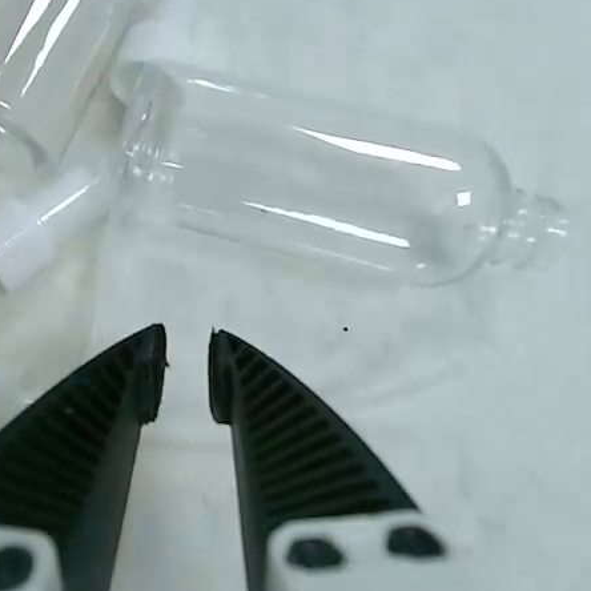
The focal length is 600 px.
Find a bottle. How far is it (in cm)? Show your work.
Pixel: (370, 193)
Edge pixels: (122, 135), (557, 239)
Span in the image = √((557 - 122)² + (239 - 135)²) = 447 px
Physical span ≈ 14.2 cm
Depth = focal length × physical span / span in the image = 600 × 14.2 / 447 = 19.1 cm
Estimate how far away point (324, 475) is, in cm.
9.1
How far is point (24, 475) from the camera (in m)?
0.093
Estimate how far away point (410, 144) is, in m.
0.200
